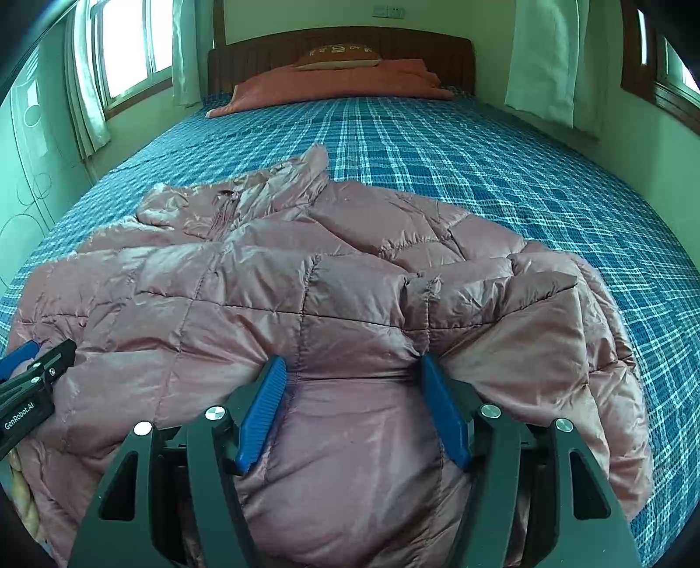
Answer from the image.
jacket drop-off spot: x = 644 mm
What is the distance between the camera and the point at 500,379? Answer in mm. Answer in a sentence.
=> It's roughly 98mm from the lens.
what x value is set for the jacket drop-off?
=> 644 mm
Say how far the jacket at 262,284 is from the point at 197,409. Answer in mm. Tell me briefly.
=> Somewhere around 68mm.
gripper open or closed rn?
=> open
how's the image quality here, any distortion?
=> It's reasonably sharp, but there's strong wide-angle distortion and a greenish tint, with the windows blown out.
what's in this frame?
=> A pinkish puffer jacket lies on a bed with a blue plaid cover, with gripper jaws in front of it and an orange-red pillow or cloth by the wooden headboard.
